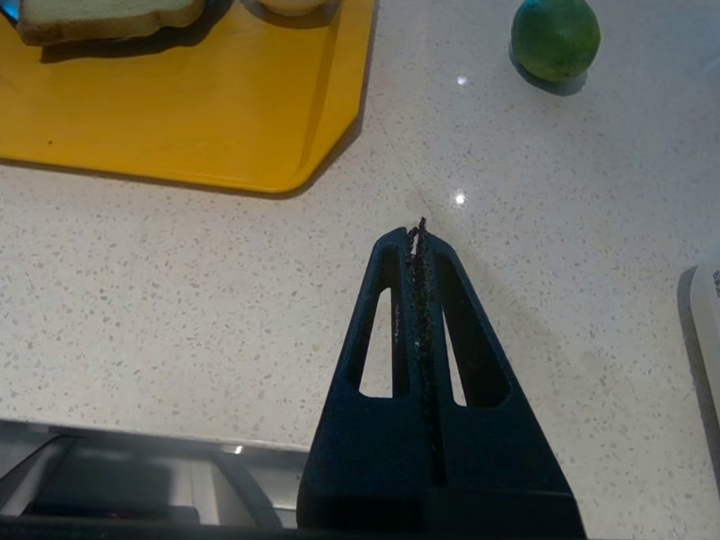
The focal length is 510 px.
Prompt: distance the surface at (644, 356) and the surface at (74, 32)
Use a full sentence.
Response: The straight-line distance between the surface at (644, 356) and the surface at (74, 32) is 467mm.

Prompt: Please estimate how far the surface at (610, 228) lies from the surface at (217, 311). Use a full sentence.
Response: A straight line from the surface at (610, 228) to the surface at (217, 311) would be 282mm long.

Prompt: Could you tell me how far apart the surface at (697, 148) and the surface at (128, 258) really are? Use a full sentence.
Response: The surface at (697, 148) and the surface at (128, 258) are 443mm apart.

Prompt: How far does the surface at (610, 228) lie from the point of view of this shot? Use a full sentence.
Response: The depth of the surface at (610, 228) is 372mm.

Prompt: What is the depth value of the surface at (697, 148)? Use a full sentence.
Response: The estimated depth of the surface at (697, 148) from the camera is 415mm.

